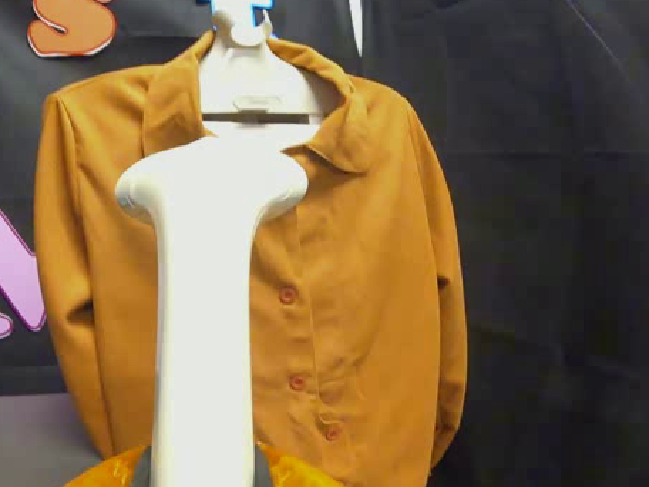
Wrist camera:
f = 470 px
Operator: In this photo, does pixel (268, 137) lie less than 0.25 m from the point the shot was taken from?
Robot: No.
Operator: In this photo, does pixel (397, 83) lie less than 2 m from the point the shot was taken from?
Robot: Yes.
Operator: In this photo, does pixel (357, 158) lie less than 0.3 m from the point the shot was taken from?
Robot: No.
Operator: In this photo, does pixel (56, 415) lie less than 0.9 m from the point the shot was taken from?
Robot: Yes.
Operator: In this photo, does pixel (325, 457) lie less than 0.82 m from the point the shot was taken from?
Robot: Yes.
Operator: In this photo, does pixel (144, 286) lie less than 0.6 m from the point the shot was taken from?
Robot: Yes.
